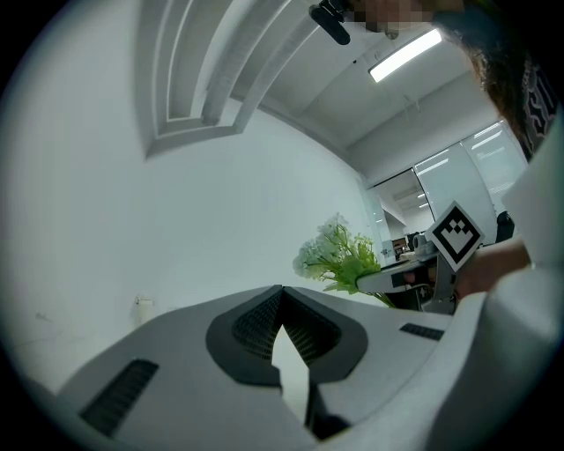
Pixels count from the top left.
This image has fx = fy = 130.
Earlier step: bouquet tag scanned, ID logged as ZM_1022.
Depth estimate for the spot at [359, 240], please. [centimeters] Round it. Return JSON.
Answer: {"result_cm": 22}
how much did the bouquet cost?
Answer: can't tell from the photo
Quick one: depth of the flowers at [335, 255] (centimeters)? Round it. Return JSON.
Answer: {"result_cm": 23}
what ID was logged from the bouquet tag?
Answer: The logged tag ID was ZM_1022.
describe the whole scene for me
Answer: A fisheye view from a gripper shows a plain white wall and a ceiling with beams, pipes and lit strip lights. On the right, someone's arm is by a second gripper-like device with a black and white square marker, next to a bunch of white flowers with green leaves. Glass panels and more of the room show in the background.
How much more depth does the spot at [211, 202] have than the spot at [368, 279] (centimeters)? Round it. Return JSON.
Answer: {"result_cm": 44}
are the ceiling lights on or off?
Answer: on
